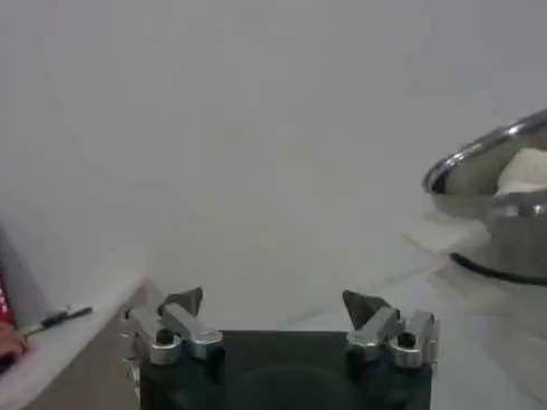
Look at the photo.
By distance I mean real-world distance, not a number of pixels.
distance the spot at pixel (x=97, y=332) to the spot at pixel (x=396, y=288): 49.2cm
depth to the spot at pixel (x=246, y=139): 62.8cm
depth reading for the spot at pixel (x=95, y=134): 64.1cm
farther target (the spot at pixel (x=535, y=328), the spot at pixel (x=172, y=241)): the spot at pixel (x=172, y=241)
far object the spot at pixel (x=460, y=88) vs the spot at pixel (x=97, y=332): the spot at pixel (x=460, y=88)
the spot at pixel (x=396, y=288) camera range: 66.0cm
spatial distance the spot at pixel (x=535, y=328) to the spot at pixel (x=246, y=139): 46.5cm
